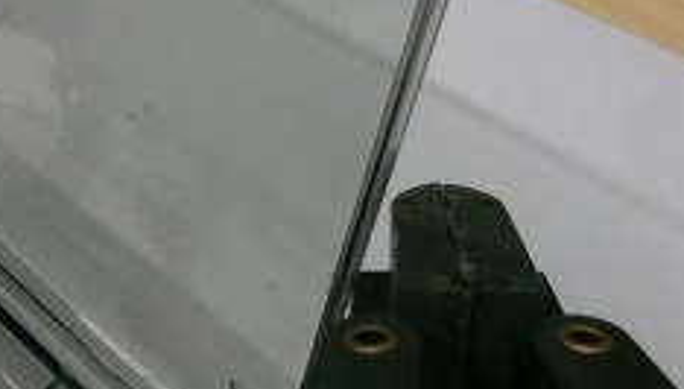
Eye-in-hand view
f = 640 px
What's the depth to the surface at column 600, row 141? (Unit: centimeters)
Roughly 20.5 cm from the viewpoint.

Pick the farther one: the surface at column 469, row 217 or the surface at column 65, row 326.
The surface at column 65, row 326 is farther.

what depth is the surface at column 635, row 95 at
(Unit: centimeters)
Maybe 21.5 cm.

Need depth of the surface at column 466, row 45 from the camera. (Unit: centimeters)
Estimated at 23.4 cm.

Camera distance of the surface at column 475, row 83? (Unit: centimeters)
Roughly 22.3 cm from the viewpoint.

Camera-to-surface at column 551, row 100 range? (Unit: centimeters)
It's about 21.6 cm away.

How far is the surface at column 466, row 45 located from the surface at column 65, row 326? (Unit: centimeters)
I get 16.5 cm.

